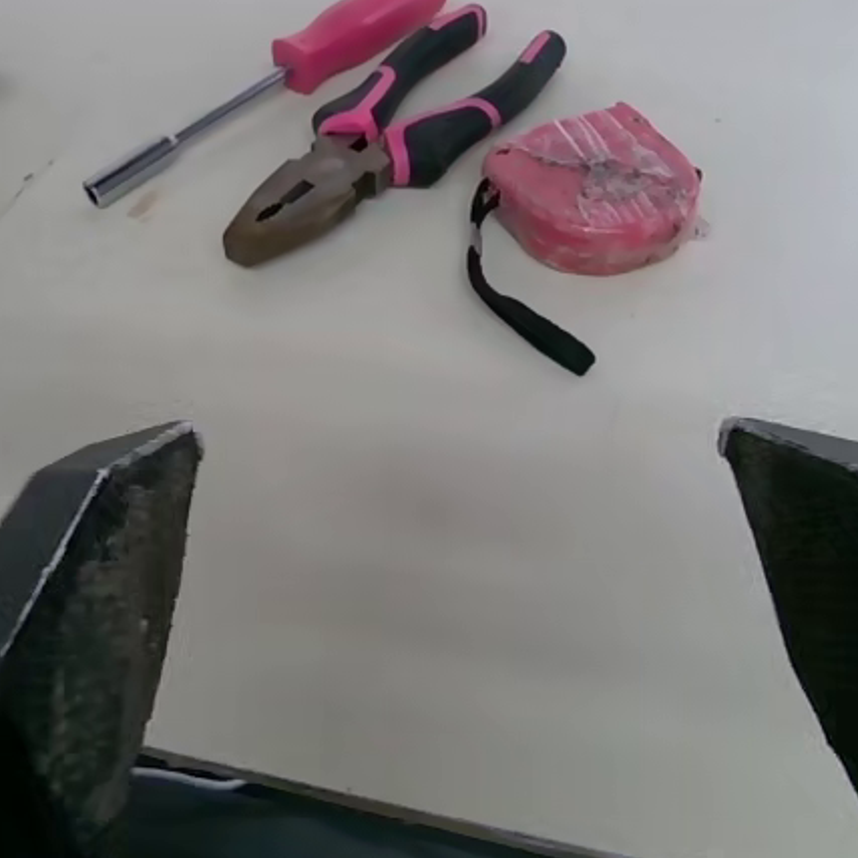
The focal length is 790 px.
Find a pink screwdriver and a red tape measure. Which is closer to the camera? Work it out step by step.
Pink screwdriver: at (286, 67), depth ~ 28.9 cm
Red tape measure: at (597, 189), depth ~ 22.9 cm
Depths: 22.9 < 28.9
Answer: red tape measure
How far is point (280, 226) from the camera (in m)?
0.227
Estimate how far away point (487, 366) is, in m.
0.207
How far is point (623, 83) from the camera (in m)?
0.298
